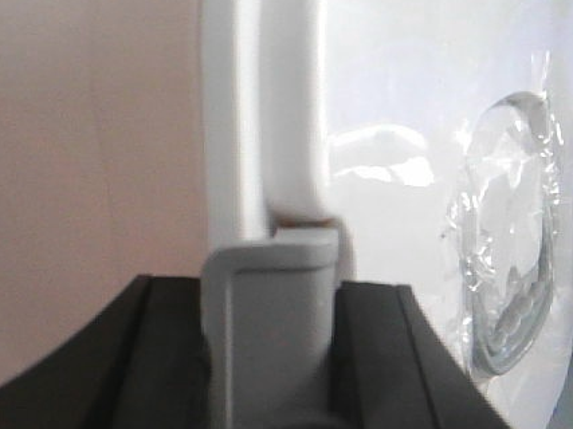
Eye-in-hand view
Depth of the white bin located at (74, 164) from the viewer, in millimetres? 142
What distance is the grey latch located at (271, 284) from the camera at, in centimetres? 9.8
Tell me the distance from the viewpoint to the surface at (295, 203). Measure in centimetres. 10.9
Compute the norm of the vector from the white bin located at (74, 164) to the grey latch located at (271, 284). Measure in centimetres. 6.5
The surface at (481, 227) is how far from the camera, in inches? 7.3
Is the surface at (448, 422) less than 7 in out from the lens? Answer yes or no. yes
